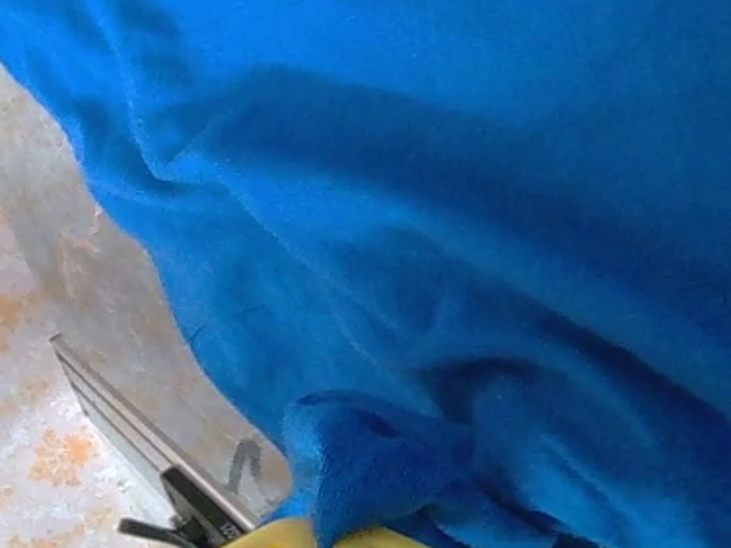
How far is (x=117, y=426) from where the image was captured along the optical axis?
53.7cm

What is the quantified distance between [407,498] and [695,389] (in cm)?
3.9

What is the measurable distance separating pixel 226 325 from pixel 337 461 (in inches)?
5.01

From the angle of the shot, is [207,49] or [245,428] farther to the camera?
[245,428]

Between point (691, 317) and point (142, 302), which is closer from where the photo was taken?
point (691, 317)

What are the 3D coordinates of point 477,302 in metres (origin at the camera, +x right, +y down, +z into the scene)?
(0.018, 0.005, 0.124)

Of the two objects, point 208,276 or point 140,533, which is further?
point 140,533

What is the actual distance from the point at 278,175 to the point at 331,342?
66 millimetres

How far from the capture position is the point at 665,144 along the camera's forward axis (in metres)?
0.093

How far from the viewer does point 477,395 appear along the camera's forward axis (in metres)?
0.135

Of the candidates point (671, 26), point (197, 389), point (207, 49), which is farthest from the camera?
point (197, 389)

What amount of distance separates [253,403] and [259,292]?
47 millimetres

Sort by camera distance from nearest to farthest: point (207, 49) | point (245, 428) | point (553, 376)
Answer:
1. point (553, 376)
2. point (207, 49)
3. point (245, 428)

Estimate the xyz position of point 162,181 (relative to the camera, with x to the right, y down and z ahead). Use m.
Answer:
(-0.051, -0.023, 0.190)

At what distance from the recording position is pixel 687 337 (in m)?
0.096

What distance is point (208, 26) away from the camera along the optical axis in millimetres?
163

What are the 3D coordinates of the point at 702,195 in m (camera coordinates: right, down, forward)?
(0.040, -0.009, 0.092)

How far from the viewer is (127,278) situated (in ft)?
1.070

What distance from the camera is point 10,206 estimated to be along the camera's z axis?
0.466 metres

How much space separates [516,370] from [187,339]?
0.146 metres

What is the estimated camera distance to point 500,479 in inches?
4.97

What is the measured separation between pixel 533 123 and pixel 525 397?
0.045 m

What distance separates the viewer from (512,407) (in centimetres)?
12.6
